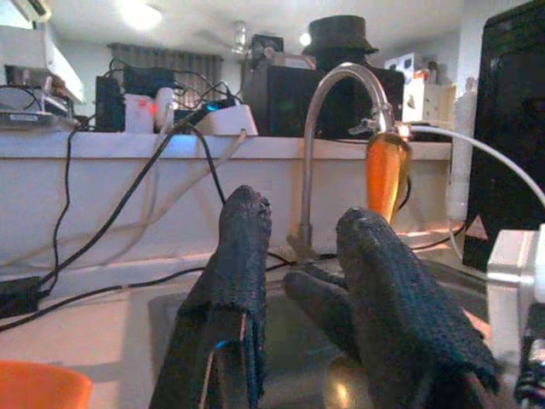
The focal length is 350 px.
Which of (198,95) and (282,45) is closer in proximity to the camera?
(198,95)

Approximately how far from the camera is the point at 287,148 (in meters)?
0.594

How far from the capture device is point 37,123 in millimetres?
407

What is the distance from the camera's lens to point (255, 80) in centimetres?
69.2

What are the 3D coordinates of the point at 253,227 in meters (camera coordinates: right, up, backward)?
(-0.006, -0.004, -0.088)

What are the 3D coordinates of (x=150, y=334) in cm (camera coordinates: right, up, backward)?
(-15.0, -14.8, -40.6)

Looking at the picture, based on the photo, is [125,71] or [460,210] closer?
[125,71]

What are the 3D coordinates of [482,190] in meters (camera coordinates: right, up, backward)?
(0.362, 0.036, -0.593)

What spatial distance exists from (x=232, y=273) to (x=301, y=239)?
19.04 inches

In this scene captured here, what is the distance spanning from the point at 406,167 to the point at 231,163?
288mm

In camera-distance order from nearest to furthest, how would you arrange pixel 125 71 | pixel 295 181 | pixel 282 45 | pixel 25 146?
pixel 25 146, pixel 125 71, pixel 295 181, pixel 282 45

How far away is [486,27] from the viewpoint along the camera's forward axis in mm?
556

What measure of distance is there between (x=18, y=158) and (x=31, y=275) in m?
0.160

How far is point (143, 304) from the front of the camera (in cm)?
47.5

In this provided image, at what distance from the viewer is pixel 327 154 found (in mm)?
622

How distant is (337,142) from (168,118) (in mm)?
297

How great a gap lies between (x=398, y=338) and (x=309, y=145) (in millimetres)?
521

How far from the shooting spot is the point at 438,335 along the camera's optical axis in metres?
0.058

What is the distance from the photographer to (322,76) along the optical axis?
0.673 meters

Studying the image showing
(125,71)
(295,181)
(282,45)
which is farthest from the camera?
(282,45)

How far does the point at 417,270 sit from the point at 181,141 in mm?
490

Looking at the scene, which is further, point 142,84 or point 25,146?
point 142,84

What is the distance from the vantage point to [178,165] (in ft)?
1.719
